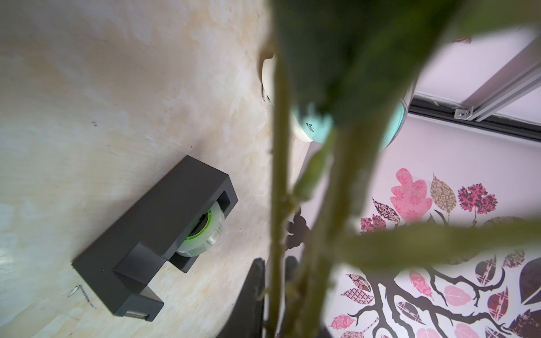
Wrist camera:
- estimated width of the tape roll at <205, 234>: 0.021 m
- the tape roll at <205, 234> z distance from camera: 0.159 m
